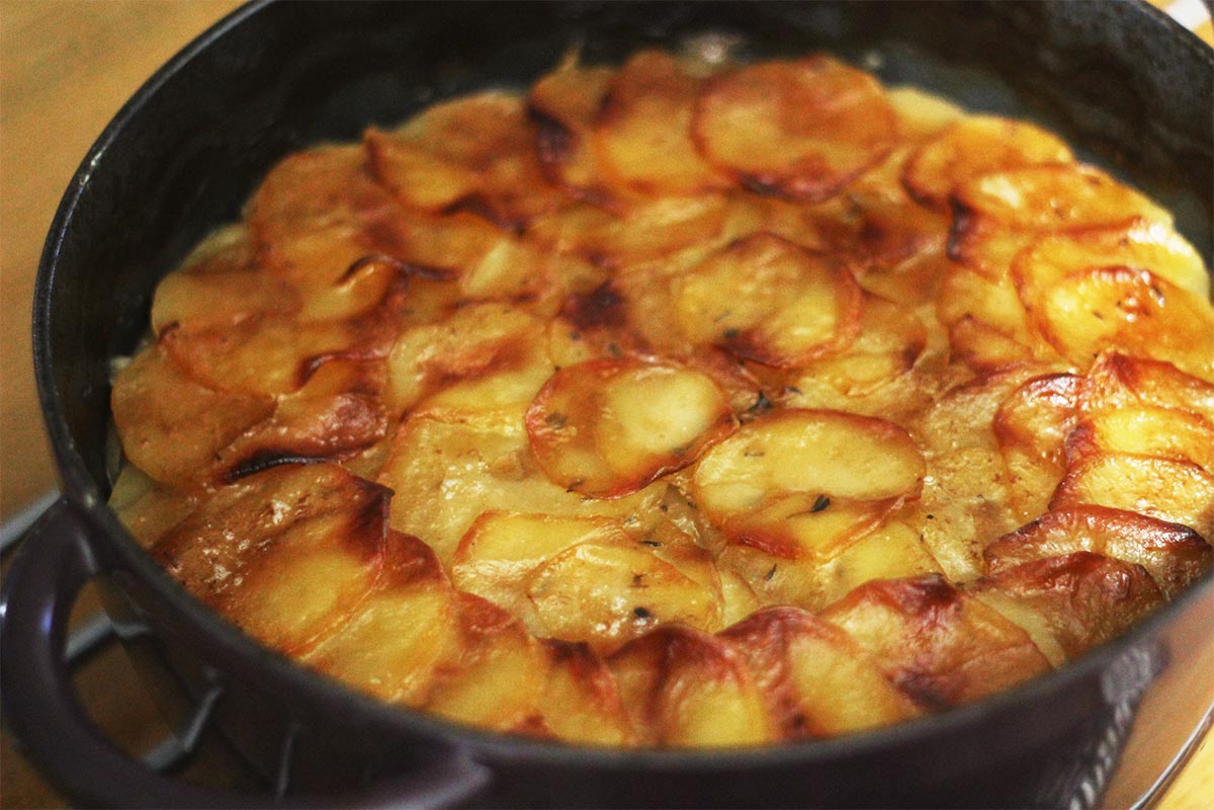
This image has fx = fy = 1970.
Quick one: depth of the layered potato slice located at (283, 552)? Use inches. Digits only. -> 16.7
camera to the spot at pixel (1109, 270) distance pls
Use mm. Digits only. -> 477
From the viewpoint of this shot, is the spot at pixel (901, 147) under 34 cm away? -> No
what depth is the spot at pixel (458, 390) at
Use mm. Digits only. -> 459
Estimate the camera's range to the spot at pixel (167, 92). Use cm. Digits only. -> 47.8
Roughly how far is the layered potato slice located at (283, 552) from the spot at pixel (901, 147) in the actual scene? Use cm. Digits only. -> 20.7
